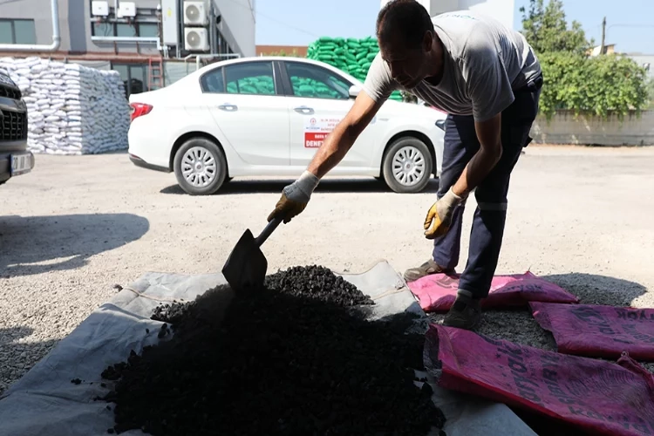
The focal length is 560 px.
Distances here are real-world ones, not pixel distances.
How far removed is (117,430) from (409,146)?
21.0 ft

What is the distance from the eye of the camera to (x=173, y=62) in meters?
19.0

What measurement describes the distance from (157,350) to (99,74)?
1531 cm

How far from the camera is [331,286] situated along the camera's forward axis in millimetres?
3346

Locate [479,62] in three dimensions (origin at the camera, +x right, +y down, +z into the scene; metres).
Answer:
(0.67, -0.69, 2.45)

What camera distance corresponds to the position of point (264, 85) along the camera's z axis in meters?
7.56

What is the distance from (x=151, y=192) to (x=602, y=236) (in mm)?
5878

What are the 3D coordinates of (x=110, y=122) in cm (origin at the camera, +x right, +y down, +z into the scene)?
(-656, -289, 1684)

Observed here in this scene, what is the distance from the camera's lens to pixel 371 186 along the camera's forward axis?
28.8ft

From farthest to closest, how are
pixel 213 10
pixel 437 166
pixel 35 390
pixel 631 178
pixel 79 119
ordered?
pixel 213 10 > pixel 79 119 > pixel 631 178 > pixel 437 166 > pixel 35 390

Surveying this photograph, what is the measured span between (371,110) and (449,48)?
548 millimetres

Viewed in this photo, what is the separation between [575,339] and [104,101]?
51.6 feet

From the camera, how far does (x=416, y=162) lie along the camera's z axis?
7.86 meters

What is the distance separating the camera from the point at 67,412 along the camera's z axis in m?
2.01

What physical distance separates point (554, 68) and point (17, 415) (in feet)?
62.4

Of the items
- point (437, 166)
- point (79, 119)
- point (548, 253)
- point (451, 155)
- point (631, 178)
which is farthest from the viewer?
point (79, 119)

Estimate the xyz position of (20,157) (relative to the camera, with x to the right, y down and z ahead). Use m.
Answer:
(-2.88, -0.57, 5.23)

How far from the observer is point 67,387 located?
2234 millimetres

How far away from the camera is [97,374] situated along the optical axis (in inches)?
94.8

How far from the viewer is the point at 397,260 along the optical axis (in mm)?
4578

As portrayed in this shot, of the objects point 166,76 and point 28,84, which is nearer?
point 28,84

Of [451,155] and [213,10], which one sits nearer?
[451,155]

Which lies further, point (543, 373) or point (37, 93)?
point (37, 93)
